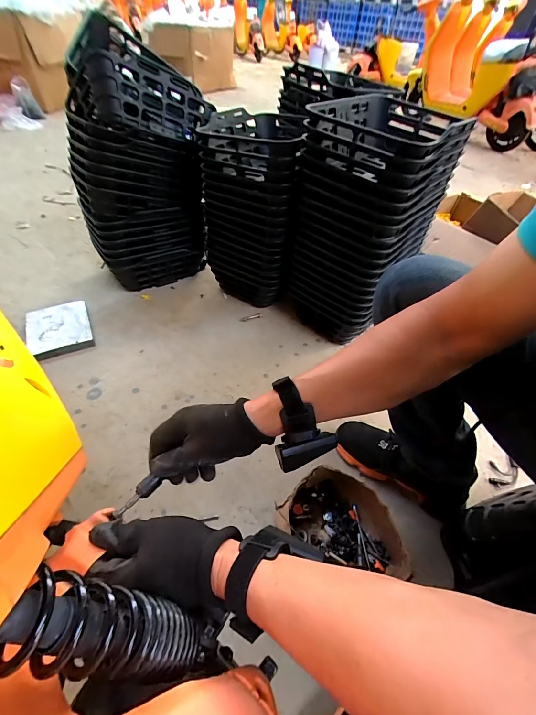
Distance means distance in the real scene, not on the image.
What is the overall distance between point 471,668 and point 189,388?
71.0cm

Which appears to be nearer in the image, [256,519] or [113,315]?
[256,519]

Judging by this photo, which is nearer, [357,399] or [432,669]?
[432,669]

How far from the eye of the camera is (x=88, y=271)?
1.108m

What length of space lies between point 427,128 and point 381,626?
40.02 inches

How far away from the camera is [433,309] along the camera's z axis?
31.6 cm

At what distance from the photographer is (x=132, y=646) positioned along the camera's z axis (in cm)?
21.0

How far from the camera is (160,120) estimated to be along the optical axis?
2.623ft

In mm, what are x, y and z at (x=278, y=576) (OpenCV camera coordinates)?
(8, 161, 232)

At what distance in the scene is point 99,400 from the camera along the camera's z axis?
75.2cm

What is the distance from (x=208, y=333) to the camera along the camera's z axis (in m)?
0.920

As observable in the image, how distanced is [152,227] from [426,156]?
70.1 centimetres

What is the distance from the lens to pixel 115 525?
306 mm

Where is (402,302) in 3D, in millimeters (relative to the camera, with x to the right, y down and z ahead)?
(168, -69, 394)

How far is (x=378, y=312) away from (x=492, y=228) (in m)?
0.896

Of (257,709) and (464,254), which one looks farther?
(464,254)

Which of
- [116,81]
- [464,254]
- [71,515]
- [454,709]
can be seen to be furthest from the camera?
[464,254]

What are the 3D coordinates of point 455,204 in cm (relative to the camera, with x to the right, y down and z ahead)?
(78.9, -64.6, 133.1)

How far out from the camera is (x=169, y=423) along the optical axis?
35.2 cm

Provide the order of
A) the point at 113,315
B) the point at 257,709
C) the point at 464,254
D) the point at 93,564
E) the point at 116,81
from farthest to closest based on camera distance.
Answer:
the point at 464,254
the point at 113,315
the point at 116,81
the point at 93,564
the point at 257,709

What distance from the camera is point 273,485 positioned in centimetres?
63.5

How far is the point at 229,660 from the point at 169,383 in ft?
1.912
